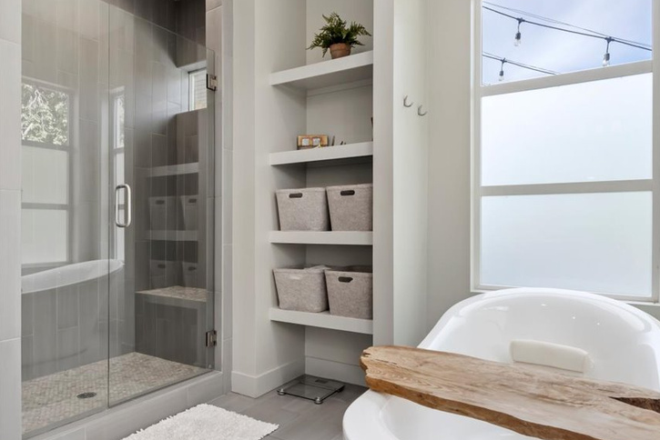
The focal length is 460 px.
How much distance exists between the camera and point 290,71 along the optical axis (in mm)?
2601

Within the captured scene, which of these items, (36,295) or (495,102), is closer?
(36,295)

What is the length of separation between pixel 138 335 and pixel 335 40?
1859 mm

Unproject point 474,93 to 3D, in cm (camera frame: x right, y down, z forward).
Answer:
(77, -68, 251)

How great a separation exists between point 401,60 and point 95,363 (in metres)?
1.98

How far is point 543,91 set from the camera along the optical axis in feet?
7.78

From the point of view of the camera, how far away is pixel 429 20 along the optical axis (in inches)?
102

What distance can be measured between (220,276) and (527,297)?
5.19 feet

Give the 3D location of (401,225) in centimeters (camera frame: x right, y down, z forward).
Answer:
(35, 3, 226)

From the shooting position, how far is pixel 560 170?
2.31 m

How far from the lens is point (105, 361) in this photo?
6.50 ft

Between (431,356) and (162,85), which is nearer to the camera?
(431,356)

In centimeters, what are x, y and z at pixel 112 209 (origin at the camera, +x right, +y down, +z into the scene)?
(-98, -5, 203)

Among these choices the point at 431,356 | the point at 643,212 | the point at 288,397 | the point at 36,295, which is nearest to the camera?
the point at 431,356

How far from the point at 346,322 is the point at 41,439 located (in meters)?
1.41

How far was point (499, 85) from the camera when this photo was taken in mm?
2452

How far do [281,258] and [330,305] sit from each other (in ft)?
1.43

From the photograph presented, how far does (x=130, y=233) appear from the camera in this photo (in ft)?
6.89

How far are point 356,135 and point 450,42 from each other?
71cm

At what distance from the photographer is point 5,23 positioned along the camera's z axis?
1.61 m

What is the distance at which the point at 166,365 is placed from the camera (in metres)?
2.26

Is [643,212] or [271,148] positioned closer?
[643,212]

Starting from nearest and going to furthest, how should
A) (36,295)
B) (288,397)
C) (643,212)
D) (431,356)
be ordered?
(431,356) < (36,295) < (643,212) < (288,397)
